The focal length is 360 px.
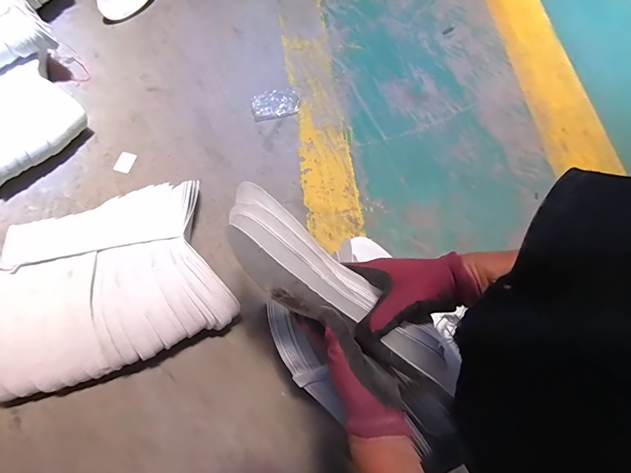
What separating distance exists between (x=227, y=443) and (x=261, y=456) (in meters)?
0.052

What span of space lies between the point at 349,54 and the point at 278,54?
15.0 centimetres

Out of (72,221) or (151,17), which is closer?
(72,221)

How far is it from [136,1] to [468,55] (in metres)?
0.738

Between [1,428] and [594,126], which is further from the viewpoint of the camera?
[594,126]

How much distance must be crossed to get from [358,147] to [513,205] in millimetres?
299

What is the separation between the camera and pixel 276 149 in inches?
26.90

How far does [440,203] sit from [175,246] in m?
0.457

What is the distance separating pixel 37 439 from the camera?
51.7 cm

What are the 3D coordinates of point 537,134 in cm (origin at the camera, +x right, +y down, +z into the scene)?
(43.3, -19.8, 70.0)

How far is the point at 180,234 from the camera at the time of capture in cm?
55.6

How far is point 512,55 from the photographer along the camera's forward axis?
77.1 centimetres

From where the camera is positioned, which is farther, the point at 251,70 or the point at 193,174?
the point at 251,70

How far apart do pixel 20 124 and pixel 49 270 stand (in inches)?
11.72

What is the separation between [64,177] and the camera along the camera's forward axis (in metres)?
0.659

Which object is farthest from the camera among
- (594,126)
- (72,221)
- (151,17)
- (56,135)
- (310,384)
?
(151,17)

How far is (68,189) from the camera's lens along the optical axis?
65.2cm

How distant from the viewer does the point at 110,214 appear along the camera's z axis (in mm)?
565

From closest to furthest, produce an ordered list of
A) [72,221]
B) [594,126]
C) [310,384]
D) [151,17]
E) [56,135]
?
[310,384] → [72,221] → [56,135] → [594,126] → [151,17]

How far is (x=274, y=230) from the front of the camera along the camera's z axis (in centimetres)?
36.2

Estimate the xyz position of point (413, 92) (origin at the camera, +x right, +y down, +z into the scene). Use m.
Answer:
(0.199, -0.294, 0.732)

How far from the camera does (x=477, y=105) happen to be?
28.31 inches

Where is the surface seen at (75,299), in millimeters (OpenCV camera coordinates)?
(-331, 87, 497)
